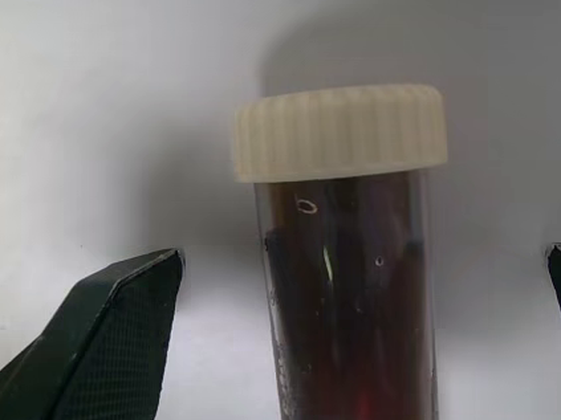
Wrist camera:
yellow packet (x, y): Not visible.
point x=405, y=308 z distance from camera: 8.3 centimetres.
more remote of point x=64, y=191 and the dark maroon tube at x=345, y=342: Point x=64, y=191.
